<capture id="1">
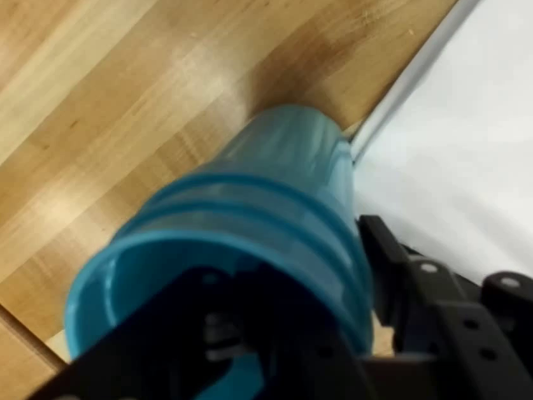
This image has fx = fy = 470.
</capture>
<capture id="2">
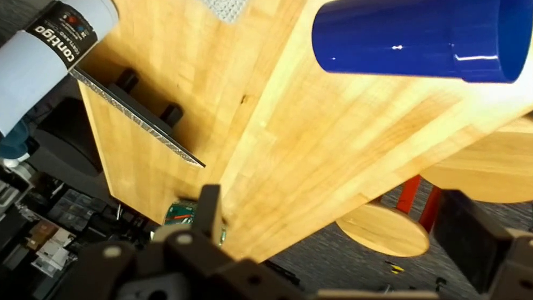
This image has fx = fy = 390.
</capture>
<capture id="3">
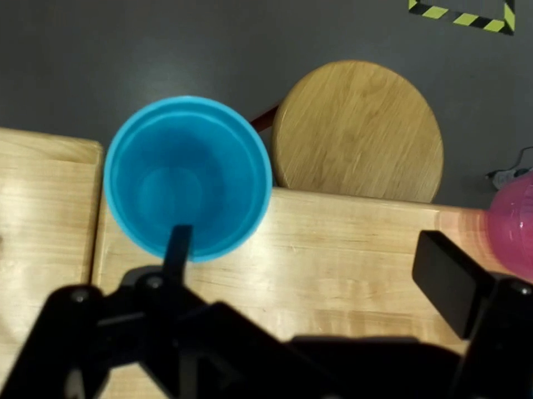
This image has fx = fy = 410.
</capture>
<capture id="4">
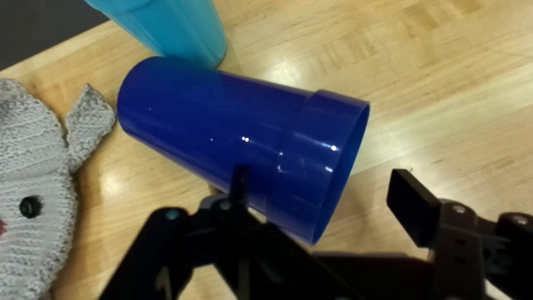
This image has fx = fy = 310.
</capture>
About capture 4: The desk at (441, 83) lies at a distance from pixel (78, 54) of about 32.6 centimetres.
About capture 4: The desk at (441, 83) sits 22.5 centimetres from the camera.
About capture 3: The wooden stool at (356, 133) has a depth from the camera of 73.9 centimetres.
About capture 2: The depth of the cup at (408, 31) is 28.0 centimetres.
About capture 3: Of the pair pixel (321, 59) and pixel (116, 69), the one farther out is pixel (321, 59).
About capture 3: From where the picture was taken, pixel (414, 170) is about 76.8 centimetres away.
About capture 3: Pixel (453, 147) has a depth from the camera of 166.3 centimetres.
